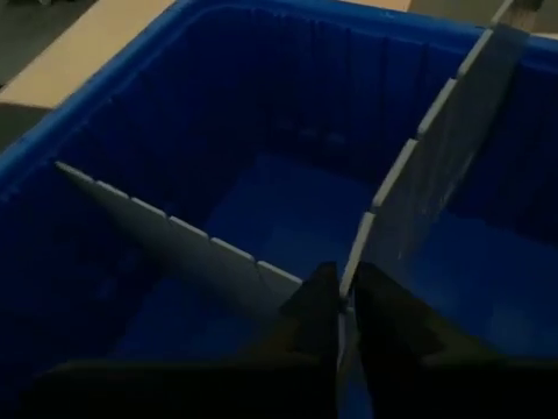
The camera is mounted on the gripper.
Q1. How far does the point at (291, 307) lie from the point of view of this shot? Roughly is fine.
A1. 3 inches.

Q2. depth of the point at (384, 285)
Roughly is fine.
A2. 3 inches.

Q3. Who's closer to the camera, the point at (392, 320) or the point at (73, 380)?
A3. The point at (73, 380).

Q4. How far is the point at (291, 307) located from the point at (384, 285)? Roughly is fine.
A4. 1 inch.

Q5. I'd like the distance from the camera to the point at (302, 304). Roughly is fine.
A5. 3 inches.

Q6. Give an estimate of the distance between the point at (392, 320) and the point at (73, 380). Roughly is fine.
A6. 2 inches.

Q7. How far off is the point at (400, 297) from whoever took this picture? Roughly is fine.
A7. 3 inches.

